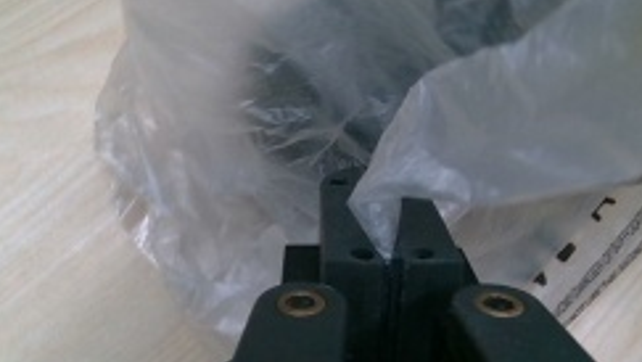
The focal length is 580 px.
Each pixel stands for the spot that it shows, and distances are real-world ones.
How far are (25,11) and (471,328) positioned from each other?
18.3 cm

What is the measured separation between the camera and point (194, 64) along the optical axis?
0.182 meters

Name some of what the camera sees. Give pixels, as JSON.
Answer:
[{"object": "clear bag", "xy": [508, 72]}]

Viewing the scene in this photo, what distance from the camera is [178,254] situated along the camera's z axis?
0.549 ft

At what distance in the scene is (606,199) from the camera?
0.620 feet

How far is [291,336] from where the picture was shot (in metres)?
0.069

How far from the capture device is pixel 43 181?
17.2 centimetres

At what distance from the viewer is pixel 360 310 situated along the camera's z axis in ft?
0.278

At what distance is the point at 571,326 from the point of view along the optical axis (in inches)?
6.89

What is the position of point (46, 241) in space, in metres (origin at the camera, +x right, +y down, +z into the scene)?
(-0.079, 0.018, 0.165)

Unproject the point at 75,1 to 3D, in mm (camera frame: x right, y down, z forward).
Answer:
(-82, -60, 196)

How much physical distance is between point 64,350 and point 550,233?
150 mm

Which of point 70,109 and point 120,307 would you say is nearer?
point 120,307

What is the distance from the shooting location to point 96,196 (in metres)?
0.172

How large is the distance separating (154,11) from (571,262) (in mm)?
156
